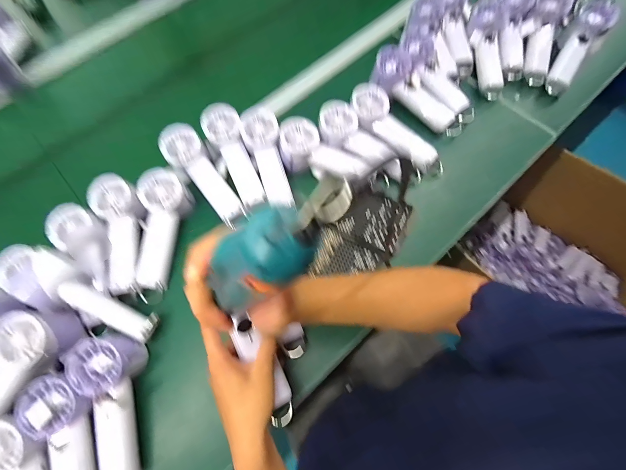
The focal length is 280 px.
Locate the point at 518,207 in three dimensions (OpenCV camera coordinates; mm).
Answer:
(789, -105, 1071)

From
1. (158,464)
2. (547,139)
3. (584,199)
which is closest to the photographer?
(158,464)

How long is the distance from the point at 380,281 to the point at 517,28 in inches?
23.48

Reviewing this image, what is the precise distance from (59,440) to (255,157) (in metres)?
0.459

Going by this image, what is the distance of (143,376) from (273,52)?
100.3cm

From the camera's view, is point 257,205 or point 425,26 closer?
point 257,205

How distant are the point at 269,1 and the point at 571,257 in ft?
4.487

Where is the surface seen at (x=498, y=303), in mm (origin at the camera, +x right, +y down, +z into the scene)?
(200, 73, 302)

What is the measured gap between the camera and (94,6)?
722 mm

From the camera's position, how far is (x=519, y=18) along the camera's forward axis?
1.759 feet

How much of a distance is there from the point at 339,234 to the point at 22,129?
818 mm

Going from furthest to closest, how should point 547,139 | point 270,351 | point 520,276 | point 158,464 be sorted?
point 520,276 → point 547,139 → point 158,464 → point 270,351

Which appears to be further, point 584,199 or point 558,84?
point 584,199

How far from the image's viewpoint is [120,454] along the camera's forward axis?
0.347 meters

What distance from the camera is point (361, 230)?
0.447 metres

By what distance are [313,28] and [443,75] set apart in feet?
2.008

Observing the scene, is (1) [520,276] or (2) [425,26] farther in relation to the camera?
(1) [520,276]

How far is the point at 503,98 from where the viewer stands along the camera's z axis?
529mm

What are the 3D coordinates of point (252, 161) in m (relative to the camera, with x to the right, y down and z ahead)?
(-0.106, -0.128, 0.489)

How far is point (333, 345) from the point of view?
427mm

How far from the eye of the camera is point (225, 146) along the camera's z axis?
1.561 ft

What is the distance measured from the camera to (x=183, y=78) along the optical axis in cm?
93.6

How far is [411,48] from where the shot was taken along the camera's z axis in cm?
52.2
